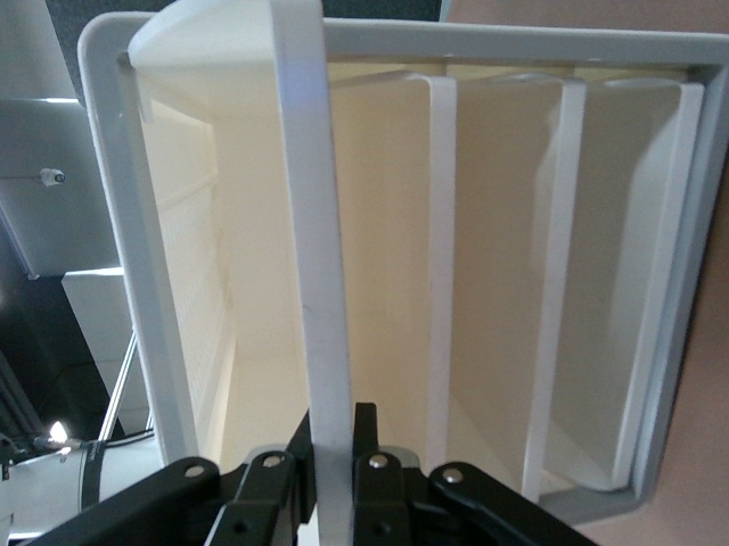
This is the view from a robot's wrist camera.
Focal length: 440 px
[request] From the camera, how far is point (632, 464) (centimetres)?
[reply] 28.6 centimetres
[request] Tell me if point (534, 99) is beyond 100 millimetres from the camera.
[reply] Yes
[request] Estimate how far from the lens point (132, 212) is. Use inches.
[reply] 6.7 inches
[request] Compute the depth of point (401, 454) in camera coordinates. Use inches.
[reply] 5.1 inches
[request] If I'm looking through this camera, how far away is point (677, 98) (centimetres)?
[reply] 22.0 centimetres
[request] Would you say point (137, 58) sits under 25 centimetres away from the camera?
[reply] Yes
